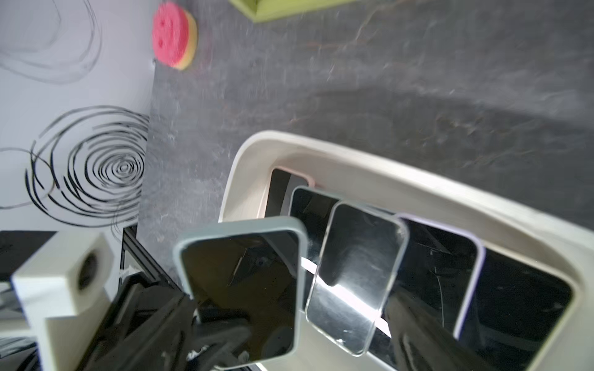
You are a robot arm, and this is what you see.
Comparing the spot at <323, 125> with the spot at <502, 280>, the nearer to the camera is the spot at <502, 280>.
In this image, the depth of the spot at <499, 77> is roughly nineteen centimetres.
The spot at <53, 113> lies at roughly forty-four centimetres from the camera.
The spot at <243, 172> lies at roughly twenty-eight centimetres from the camera.
